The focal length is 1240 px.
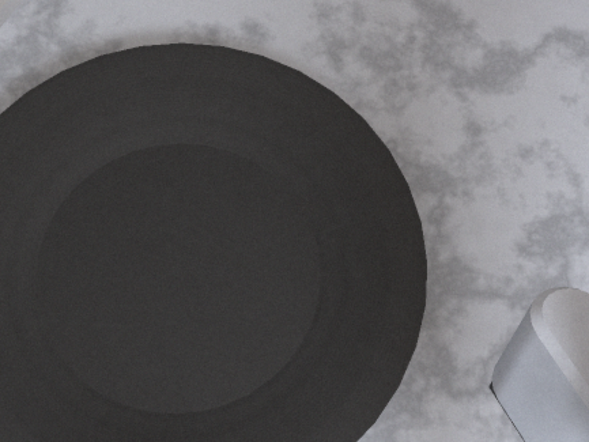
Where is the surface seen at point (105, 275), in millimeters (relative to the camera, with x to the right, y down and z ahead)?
(-100, 29, 656)

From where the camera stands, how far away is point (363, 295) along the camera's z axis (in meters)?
0.648

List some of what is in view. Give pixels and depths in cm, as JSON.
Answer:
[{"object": "plate", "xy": [174, 282], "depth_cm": 65.6}]

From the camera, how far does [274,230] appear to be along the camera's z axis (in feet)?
2.189

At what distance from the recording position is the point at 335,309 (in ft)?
2.128

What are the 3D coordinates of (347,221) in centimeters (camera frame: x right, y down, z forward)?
(2.8, 0.0, 66.4)

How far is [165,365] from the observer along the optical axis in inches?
25.17

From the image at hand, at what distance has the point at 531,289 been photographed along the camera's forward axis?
0.662 metres

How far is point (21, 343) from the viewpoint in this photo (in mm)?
638

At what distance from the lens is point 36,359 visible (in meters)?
0.636

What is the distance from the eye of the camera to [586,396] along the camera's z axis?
15.75 inches
